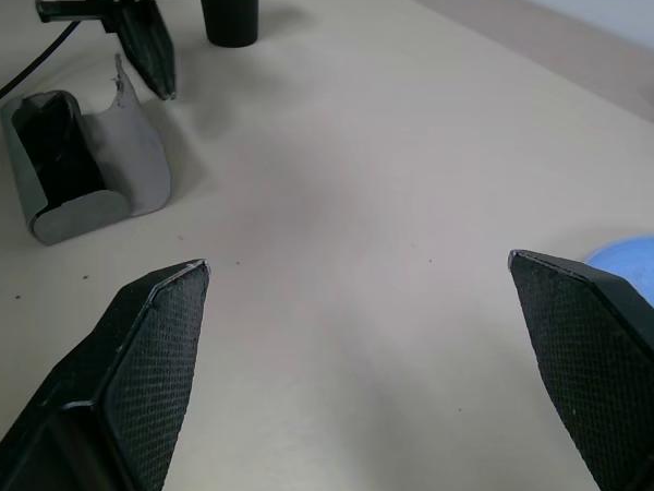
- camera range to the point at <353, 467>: 0.195 meters.
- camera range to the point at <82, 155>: 0.296 meters.
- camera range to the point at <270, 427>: 0.205 meters.
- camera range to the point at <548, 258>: 0.090 meters.
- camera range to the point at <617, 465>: 0.066 meters.
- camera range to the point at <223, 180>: 0.326 meters.
